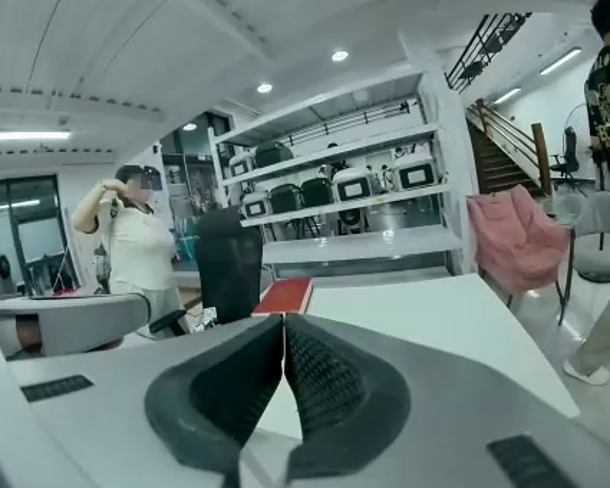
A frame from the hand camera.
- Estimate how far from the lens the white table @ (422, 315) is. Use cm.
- I'd say 61.0 cm.
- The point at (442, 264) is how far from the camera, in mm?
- About 2071 mm.
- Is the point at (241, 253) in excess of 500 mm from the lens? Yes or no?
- yes
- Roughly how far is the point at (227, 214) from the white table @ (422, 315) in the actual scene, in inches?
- Roughly 40.7 in in a straight line.
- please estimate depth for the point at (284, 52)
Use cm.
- 185.3 cm from the camera.
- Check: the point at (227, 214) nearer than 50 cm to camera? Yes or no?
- no
